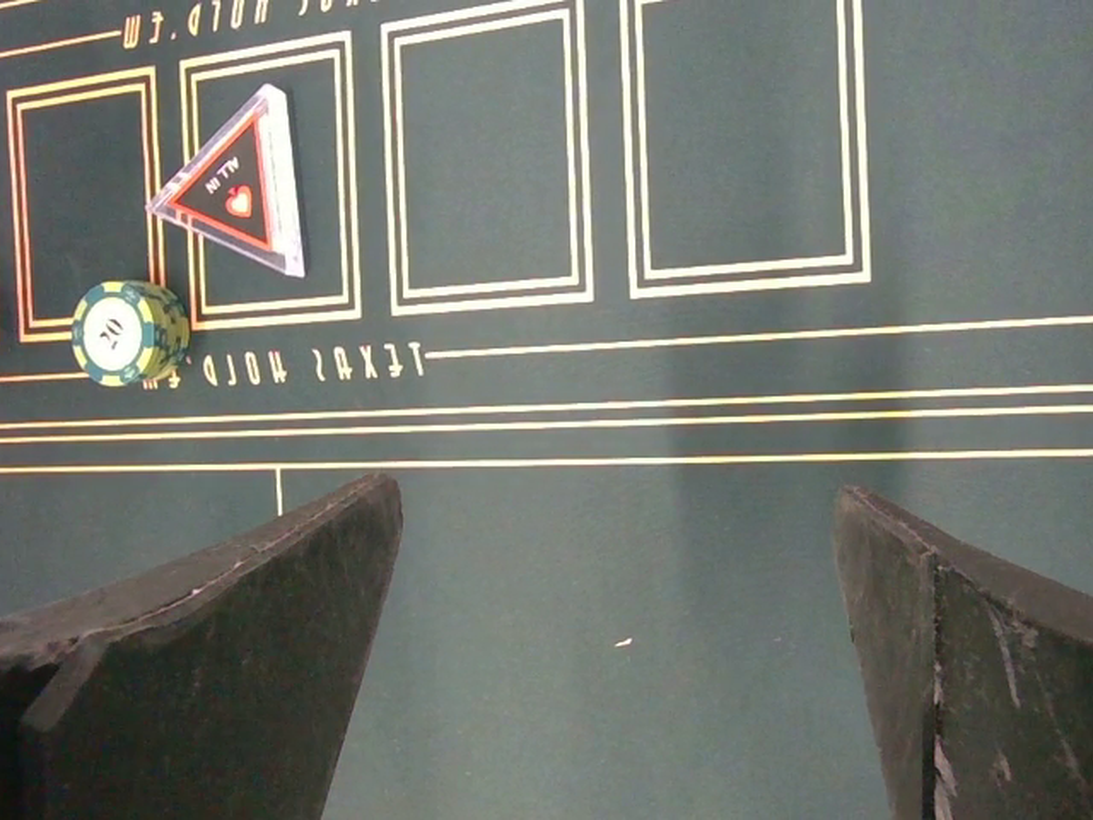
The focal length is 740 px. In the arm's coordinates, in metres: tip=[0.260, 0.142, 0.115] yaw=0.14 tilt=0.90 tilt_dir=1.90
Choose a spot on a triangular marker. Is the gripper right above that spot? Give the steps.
Triangular marker: at (229, 197)
Where the gripper would land: (696, 460)
Error right in the picture ≈ -0.176 m
Error up in the picture ≈ 0.099 m
Picture right, in the arm's axes = (cos(yaw), sin(yaw)) = (cos(0.14), sin(0.14)) = (0.990, 0.140)
Picture up, in the arm's axes = (-sin(yaw), cos(yaw)) = (-0.140, 0.990)
Move = error right × picture right + error up × picture up = -0.176 × (0.990, 0.140) + 0.099 × (-0.140, 0.990) = (-0.188, 0.073) m
Goal = tip + move = (0.260, 0.142) + (-0.188, 0.073) = (0.072, 0.215) m
Distance to move = √((-0.188)² + 0.073²) = 0.202 m
Lined up (within 0.02 m)? 0.202 ≥ 0.02, so no
